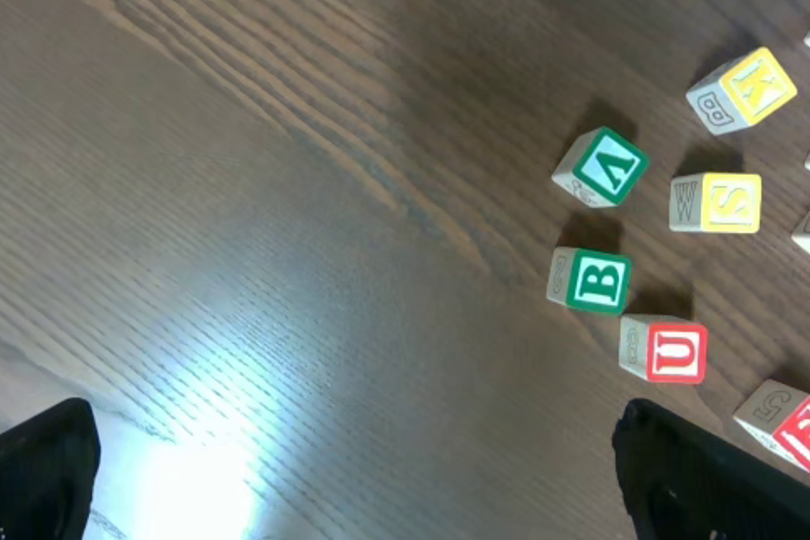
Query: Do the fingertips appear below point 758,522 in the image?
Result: No.
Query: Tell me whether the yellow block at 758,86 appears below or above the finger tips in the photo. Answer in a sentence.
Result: In the photo, the yellow block at 758,86 is above the finger tips.
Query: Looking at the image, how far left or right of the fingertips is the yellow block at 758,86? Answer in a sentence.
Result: The lateral offset of the yellow block at 758,86 from the gripper fingertips is 208 millimeters to the right.
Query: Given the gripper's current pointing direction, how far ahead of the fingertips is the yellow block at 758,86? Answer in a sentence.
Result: Along where the gripper points, the separation between its tips and the yellow block at 758,86 is 211 millimeters.
